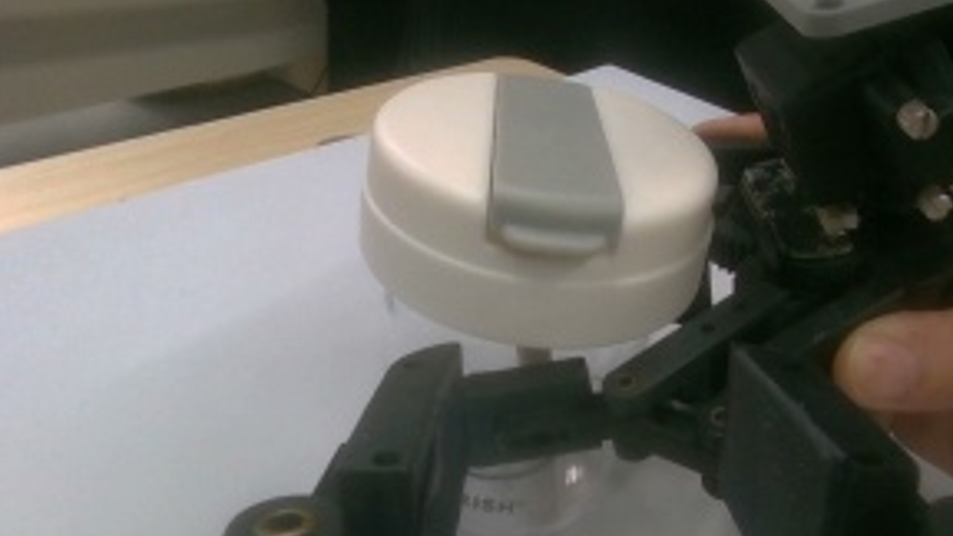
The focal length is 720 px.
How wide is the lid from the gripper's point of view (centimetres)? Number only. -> 7.4
